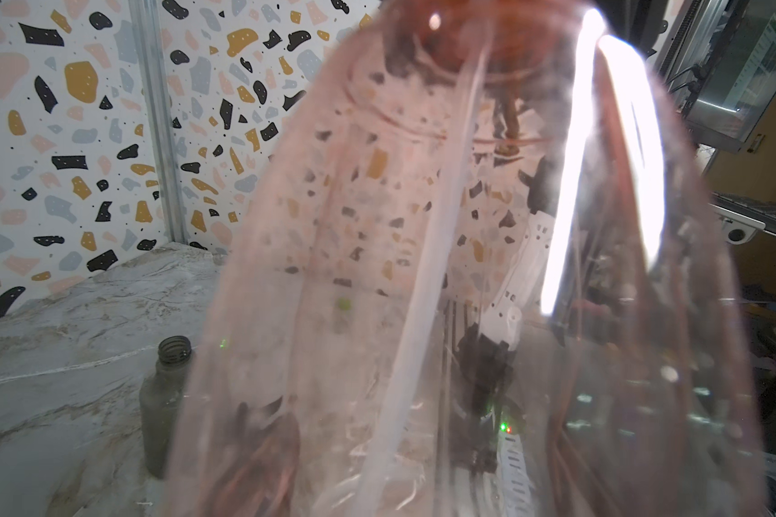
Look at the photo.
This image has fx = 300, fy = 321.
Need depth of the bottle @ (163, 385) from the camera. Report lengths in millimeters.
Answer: Maybe 317 mm.
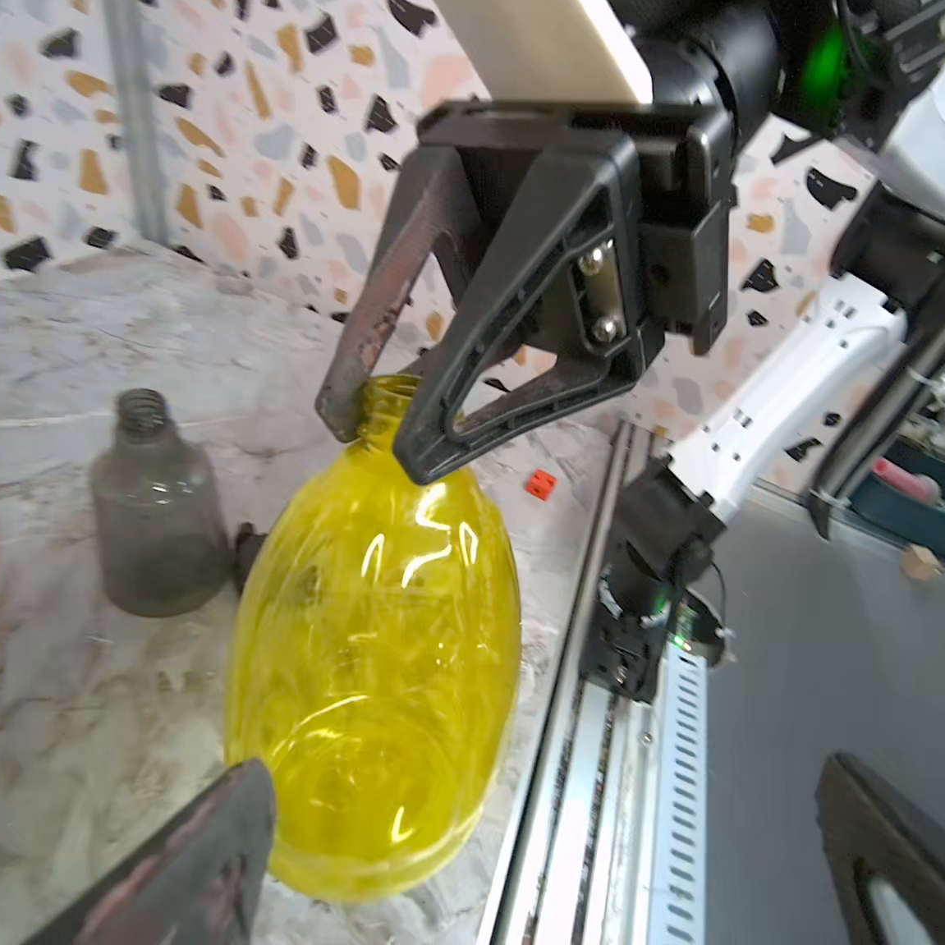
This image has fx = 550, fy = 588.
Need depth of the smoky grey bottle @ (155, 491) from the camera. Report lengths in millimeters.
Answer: Maybe 353 mm.
